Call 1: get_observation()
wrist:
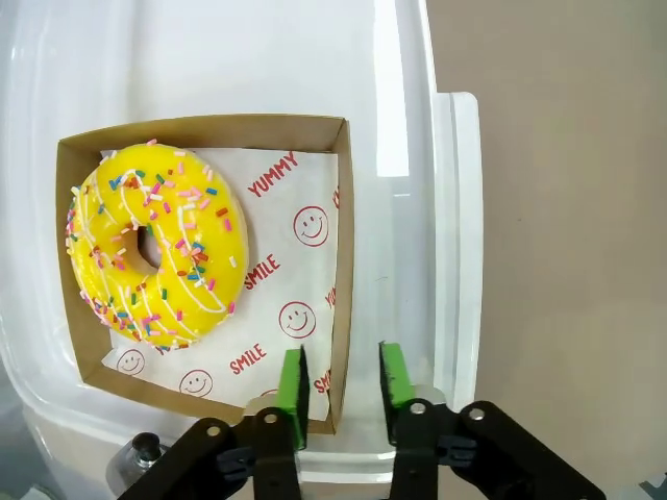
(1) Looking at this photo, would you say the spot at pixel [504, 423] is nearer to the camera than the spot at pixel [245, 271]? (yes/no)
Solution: yes
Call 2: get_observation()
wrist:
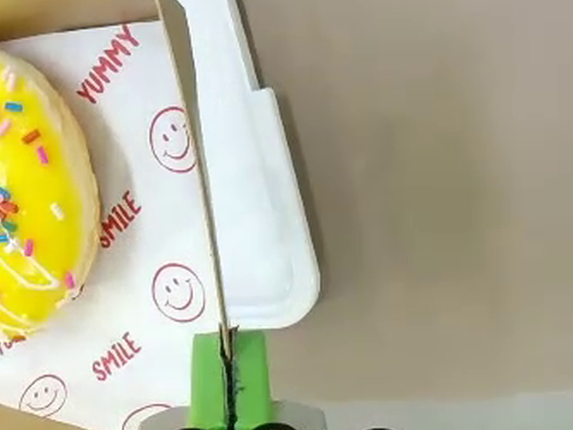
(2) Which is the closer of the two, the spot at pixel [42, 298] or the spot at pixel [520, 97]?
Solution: the spot at pixel [42, 298]
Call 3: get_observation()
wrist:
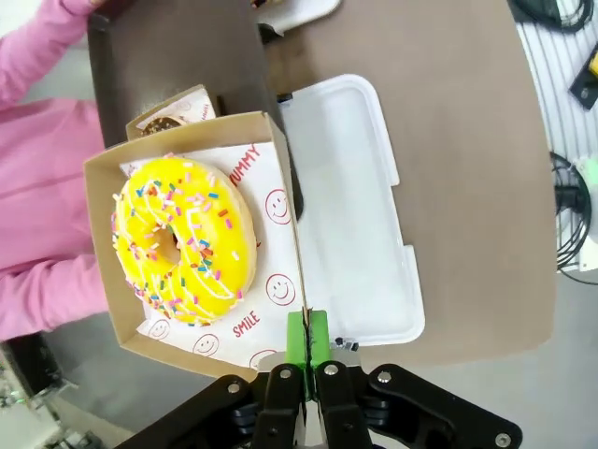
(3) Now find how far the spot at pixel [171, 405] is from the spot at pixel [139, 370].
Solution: 415 mm
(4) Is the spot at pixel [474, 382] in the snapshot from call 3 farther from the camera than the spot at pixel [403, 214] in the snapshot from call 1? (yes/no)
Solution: yes
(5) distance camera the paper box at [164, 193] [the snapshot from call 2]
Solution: 163 mm
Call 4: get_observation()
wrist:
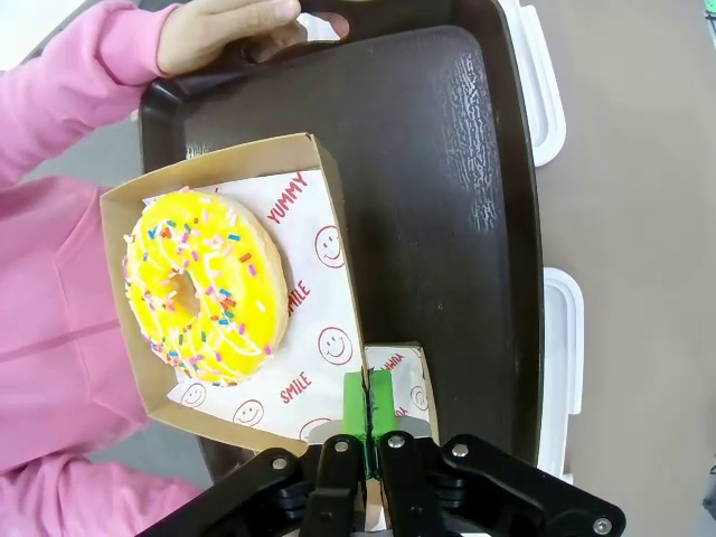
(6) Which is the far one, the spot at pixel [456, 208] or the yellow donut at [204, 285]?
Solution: the spot at pixel [456, 208]
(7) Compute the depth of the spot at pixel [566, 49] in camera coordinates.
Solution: 362 mm
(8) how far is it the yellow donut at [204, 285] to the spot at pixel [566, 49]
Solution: 441 mm
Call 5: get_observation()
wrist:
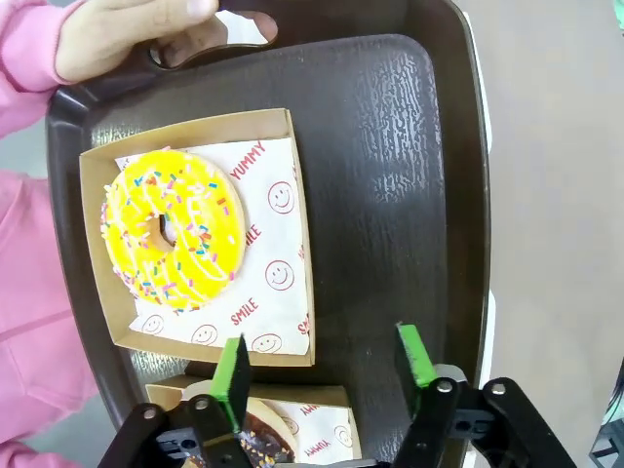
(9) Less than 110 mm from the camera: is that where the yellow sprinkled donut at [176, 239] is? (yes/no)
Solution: no
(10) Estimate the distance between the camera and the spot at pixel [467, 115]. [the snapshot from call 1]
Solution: 135 mm
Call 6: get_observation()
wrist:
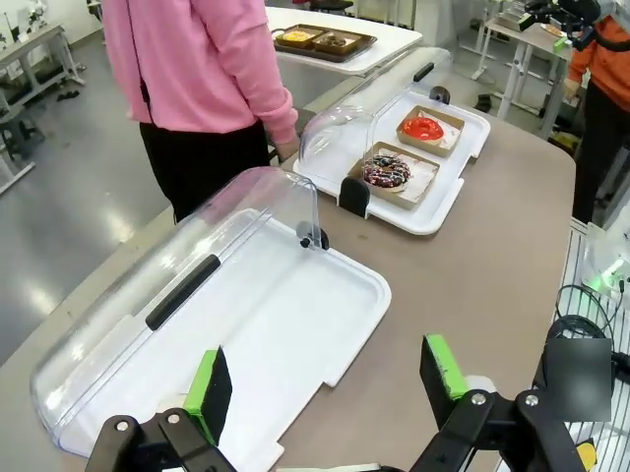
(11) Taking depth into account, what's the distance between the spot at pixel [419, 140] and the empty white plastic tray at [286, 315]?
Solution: 470 mm
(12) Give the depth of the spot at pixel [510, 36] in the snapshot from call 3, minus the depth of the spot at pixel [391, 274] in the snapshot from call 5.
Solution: 183 mm
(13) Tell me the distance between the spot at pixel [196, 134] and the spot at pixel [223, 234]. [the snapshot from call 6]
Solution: 416 mm
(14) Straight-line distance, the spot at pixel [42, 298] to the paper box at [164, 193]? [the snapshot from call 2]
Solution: 44 mm
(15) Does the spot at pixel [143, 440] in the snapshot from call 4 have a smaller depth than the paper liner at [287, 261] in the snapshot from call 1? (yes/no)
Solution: no
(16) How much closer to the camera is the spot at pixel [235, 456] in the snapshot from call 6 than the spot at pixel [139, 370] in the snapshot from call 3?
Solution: 2207 mm
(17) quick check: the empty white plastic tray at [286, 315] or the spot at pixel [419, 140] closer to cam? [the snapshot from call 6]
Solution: the empty white plastic tray at [286, 315]
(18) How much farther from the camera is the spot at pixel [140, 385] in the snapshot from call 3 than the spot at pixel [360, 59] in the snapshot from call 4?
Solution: 2423 mm
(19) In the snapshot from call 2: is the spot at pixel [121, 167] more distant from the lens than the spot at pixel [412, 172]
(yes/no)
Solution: no
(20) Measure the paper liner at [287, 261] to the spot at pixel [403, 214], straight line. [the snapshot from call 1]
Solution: 56 mm
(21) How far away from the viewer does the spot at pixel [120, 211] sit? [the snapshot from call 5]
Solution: 175 mm
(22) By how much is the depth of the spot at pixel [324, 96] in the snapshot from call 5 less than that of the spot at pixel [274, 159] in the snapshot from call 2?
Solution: 260 mm
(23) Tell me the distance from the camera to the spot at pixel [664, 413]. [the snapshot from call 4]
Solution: 400 mm
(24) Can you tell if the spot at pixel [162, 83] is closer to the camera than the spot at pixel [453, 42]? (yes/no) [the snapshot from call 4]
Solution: no
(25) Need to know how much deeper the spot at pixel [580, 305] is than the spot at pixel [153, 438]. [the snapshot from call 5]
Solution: 276 mm
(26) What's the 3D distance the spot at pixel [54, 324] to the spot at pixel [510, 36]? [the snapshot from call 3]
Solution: 896 mm
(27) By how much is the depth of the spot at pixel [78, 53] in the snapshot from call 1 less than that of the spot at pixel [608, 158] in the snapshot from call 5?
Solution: 150 mm
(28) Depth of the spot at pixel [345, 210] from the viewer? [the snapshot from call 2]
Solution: 461 mm
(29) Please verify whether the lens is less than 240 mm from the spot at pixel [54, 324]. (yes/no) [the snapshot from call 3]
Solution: no
